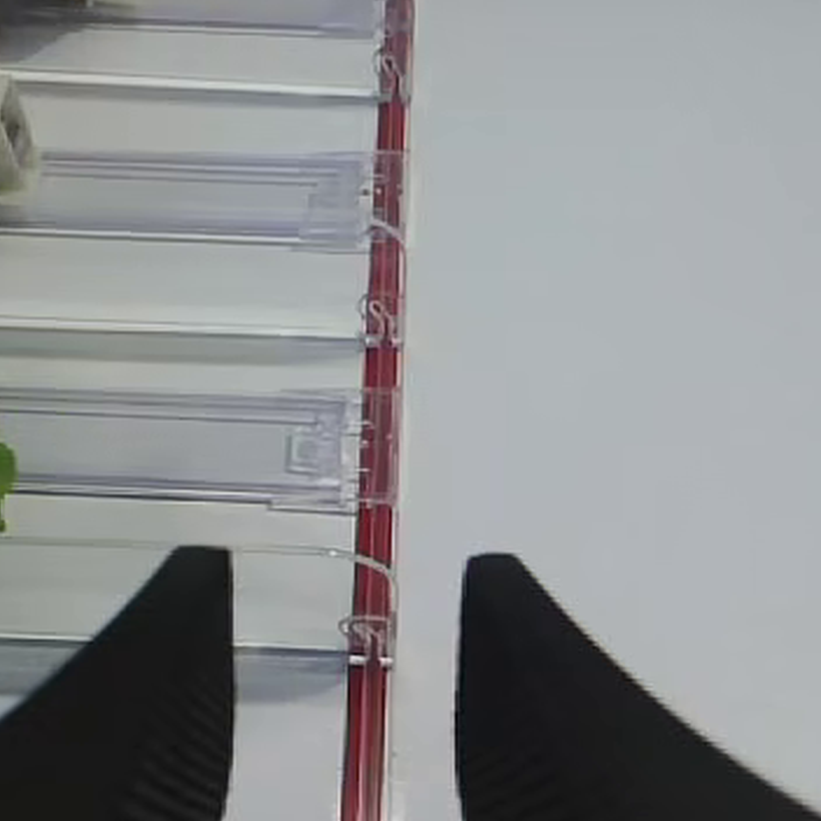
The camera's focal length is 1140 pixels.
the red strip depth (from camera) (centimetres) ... 28
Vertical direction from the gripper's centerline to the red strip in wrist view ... down
